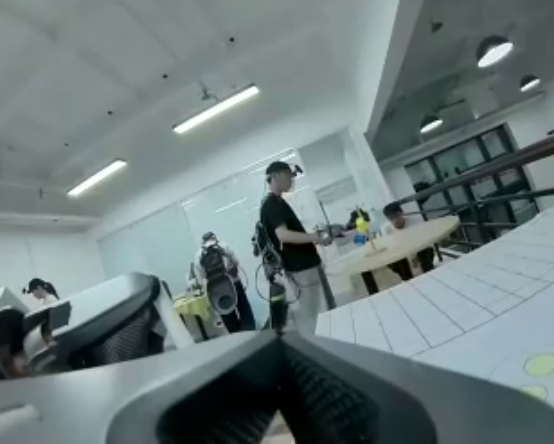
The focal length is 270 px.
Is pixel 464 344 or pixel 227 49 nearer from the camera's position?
pixel 464 344

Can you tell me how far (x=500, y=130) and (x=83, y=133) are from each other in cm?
832.9

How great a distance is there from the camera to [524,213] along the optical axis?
569.1cm

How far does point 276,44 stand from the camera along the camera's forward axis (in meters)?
3.33

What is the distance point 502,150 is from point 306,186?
4.80 meters

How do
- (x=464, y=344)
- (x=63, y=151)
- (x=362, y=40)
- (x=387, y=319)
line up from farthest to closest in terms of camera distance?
(x=63, y=151) > (x=362, y=40) > (x=387, y=319) > (x=464, y=344)

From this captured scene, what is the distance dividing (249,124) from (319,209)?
177.9 cm

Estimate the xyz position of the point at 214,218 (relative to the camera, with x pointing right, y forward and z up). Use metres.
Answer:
(-1.014, 4.378, 0.053)

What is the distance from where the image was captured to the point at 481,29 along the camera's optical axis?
10.566 feet

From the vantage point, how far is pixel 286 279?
201.0cm

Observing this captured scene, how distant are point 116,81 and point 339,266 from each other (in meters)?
3.56

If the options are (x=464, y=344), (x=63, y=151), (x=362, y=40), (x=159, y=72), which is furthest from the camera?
(x=63, y=151)

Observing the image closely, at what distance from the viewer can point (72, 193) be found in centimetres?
369.8

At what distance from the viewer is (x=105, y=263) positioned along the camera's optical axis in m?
4.94

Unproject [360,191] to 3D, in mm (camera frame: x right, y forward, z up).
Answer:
(1244, 3912, 447)

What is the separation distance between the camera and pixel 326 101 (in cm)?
393.3

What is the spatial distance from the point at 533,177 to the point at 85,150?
10239 mm

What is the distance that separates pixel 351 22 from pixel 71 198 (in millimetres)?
5703

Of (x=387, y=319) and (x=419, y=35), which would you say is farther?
(x=419, y=35)

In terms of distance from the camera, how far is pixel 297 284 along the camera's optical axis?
76.74 inches

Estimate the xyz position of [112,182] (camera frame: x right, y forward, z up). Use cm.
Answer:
(-325.6, 486.6, 74.2)

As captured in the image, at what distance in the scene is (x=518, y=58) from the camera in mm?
4005

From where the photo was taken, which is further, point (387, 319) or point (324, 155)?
point (324, 155)
